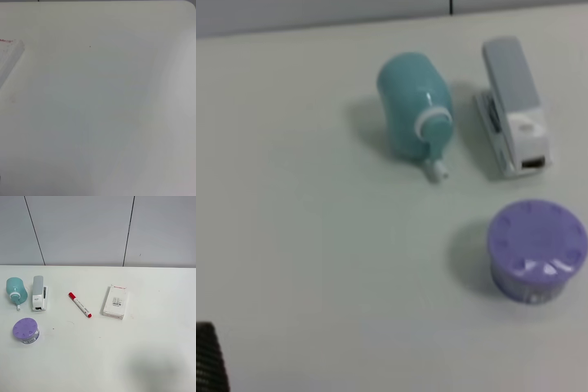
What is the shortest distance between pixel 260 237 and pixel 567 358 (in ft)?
0.925

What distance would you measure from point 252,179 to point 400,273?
19.3 centimetres

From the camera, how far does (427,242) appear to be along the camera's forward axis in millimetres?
447

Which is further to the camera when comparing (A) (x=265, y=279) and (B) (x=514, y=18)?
(B) (x=514, y=18)

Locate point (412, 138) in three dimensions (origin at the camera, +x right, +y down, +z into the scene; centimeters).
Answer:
(1.9, -5.2, 45.1)

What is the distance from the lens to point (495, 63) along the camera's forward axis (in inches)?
18.62

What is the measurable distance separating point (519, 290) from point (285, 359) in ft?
0.613

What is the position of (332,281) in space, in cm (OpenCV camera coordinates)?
(-5.1, 7.4, 42.9)

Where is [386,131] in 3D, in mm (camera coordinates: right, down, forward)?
(-7, -70, 544)

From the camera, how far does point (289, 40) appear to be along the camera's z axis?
26.37 inches

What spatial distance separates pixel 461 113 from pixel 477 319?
0.809ft

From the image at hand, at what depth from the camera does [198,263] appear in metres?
0.454

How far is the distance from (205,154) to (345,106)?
160mm

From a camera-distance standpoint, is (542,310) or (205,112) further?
(205,112)

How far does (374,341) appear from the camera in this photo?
391mm

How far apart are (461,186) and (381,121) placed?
0.430ft

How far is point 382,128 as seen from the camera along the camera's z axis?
1.802ft

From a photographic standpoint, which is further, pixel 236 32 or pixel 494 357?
pixel 236 32

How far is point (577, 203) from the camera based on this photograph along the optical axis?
18.01 inches

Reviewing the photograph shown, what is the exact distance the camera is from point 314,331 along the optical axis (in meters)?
0.401

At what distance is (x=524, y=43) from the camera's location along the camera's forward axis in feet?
2.028
